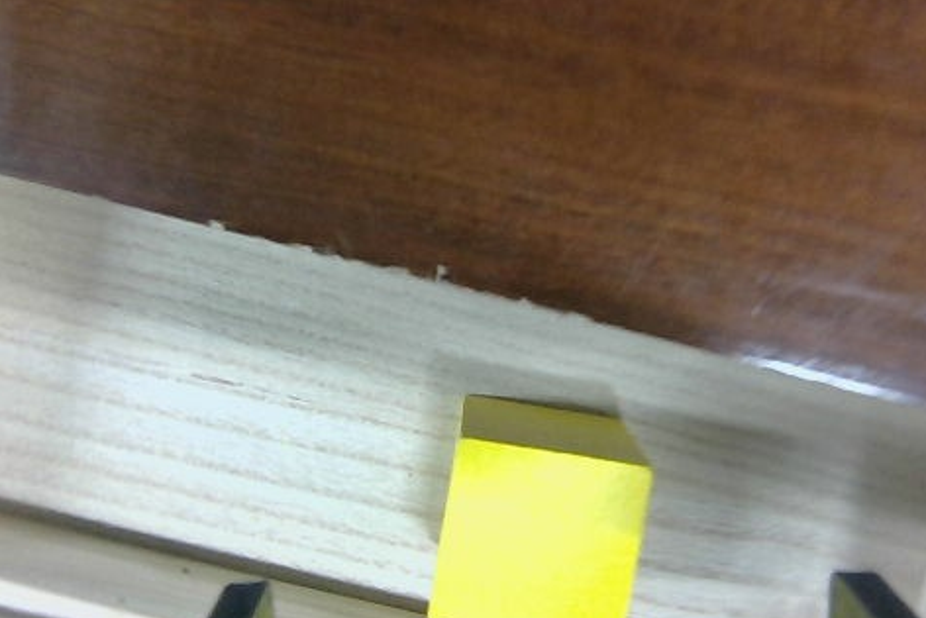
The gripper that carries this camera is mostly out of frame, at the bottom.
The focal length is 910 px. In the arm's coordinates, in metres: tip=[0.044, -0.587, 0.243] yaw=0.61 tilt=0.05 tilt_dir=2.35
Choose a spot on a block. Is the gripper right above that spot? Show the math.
Block: at (544, 513)
Going straight down, the gripper lands at: (524, 473)
Gap right in the image ≈ 0.005 m
Gap up in the image ≈ -0.011 m
Image right, in the arm's axes = (cos(yaw), sin(yaw)) = (cos(0.61), sin(0.61)) = (0.820, 0.573)
Image up, in the arm's axes = (-sin(yaw), cos(yaw)) = (-0.573, 0.820)
Move = gap right × image right + gap up × image up = 0.005 × (0.820, 0.573) + (-0.011) × (-0.573, 0.820) = (0.010, -0.006) m
New position = tip + move = (0.044, -0.587) + (0.010, -0.006) = (0.054, -0.593) m
Length of the move = √(0.010² + (-0.006)²) = 0.012 m
Lined up (within 0.02 m)? 0.012 < 0.02, so yes
